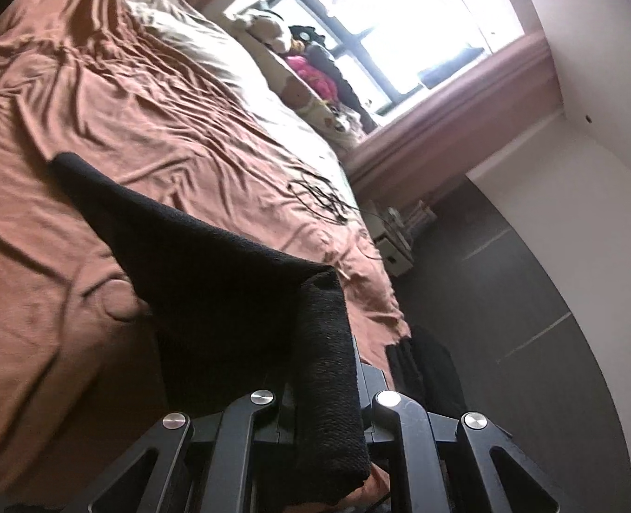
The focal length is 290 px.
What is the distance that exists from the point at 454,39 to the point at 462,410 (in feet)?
8.997

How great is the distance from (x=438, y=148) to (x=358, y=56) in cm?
114.4

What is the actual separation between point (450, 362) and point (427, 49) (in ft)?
8.194

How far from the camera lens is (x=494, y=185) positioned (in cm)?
178.0

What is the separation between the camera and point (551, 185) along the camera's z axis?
57.70 inches

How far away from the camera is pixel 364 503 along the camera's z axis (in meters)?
0.322

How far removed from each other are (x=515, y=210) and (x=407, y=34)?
1711 millimetres

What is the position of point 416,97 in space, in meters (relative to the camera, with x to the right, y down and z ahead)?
(0.911, -1.457, 2.209)

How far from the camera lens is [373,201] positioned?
1.923m

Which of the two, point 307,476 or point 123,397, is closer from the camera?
point 307,476

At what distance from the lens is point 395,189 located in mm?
1896

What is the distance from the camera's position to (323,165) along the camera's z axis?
4.010 ft

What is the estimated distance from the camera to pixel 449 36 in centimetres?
174.7

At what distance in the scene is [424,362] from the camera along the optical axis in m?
0.642

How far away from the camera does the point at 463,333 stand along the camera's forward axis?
1505 millimetres

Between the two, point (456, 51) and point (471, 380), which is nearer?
point (471, 380)

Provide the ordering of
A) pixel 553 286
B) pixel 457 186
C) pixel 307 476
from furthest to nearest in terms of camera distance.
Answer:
1. pixel 457 186
2. pixel 553 286
3. pixel 307 476

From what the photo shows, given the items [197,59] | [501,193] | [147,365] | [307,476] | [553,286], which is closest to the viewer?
[307,476]

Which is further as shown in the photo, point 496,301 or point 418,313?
point 418,313

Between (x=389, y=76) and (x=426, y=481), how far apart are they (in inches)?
109.25

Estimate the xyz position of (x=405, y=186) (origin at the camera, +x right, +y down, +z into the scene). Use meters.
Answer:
(0.624, -0.491, 1.890)

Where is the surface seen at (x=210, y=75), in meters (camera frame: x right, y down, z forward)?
(-0.333, -0.576, 0.732)

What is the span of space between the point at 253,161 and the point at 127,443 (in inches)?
26.17
